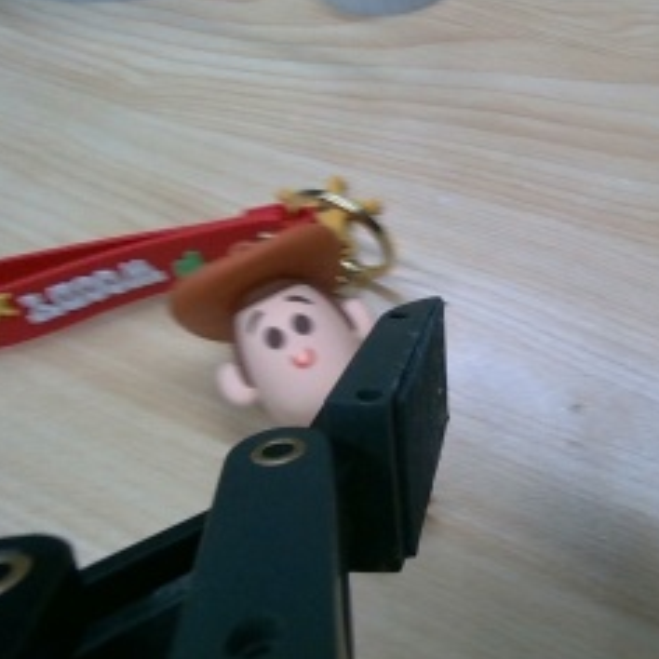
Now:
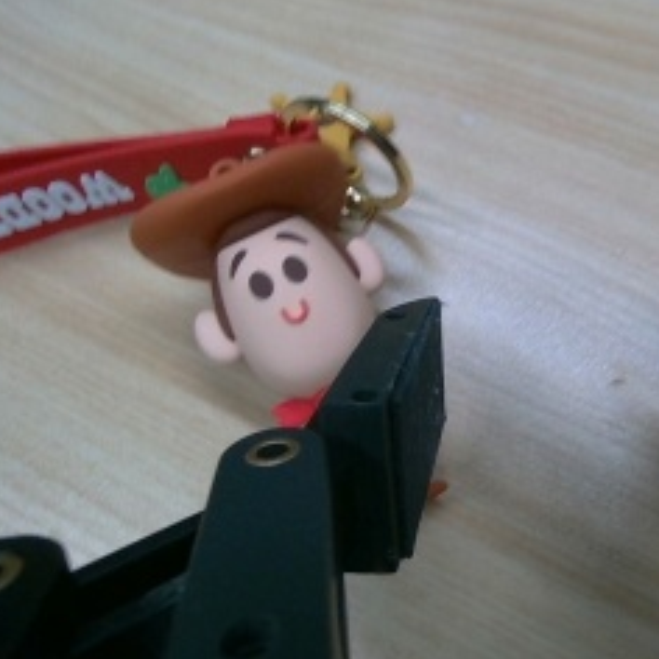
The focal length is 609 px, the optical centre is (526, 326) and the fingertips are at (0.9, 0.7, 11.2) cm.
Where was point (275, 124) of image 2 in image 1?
[282, 212]
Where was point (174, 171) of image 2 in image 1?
[199, 254]
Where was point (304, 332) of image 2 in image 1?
[311, 374]
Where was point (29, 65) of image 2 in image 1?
[73, 178]
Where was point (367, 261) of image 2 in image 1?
[361, 317]
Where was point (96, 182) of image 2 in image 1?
[132, 268]
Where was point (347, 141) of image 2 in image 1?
[341, 222]
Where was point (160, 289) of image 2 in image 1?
[187, 353]
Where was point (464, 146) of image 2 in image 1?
[440, 221]
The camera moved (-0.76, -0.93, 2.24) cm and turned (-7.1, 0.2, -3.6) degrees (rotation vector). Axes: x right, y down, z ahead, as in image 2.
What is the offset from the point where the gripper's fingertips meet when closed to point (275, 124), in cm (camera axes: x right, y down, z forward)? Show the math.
In image 1: (282, 212)
Lens distortion: small
Without the rotation = (282, 212) rotated by (7.1, -0.2, 3.6) degrees = (282, 115)
Shift in y = 115 - 124 = -9 px, too small to triangulate
Depth by eye ≈ 12.7 cm
Right of the camera = (x - centre x) * depth / focal length = (275 - 526) * 12.7 / 609 = -5.2 cm
Down from the camera = (y - centre y) * depth / focal length = (124 - 326) * 12.7 / 609 = -4.2 cm
Offset = (right, down, depth) - fingertips = (-5.2, -4.2, 12.7) - (0.9, 0.7, 11.2) = (-6.1, -4.9, 1.5) cm
Is that point where the fingertips would close? no
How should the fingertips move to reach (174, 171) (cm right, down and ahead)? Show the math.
In image 1: (199, 254)
Lens distortion: small
Without the rotation = (199, 254) rotated by (7.1, -0.2, 3.6) degrees = (196, 154)
Shift in x = 196 - 174 = 22 px
Pixels from centre = 196 - 526 = -330 px
Depth = (focal length * move right - pixels from centre * move ahead) / shift = (609 * (-0.76) - (-330) * 2.24) / 22 = (-462.84 - (-739.2)) / 22 = 276.36 / 22 = 12.6 cm
Right of the camera = (x - centre x) * depth / focal length = (174 - 526) * 12.6 / 609 = -7.3 cm
Down from the camera = (y - centre y) * depth / focal length = (171 - 326) * 12.6 / 609 = -3.2 cm
Offset = (right, down, depth) - fingertips = (-7.3, -3.2, 12.6) - (0.9, 0.7, 11.2) = (-8.2, -3.9, 1.4) cm
Is that point where the fingertips would close? no
